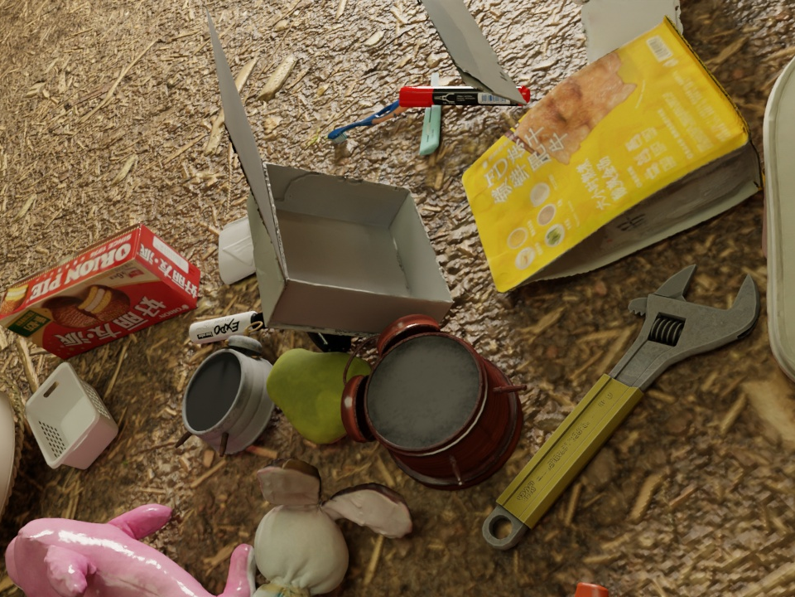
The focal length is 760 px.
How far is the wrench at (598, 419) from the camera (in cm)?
56.4
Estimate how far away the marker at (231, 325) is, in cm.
83.8
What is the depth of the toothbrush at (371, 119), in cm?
89.3
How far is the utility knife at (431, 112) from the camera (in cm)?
84.9
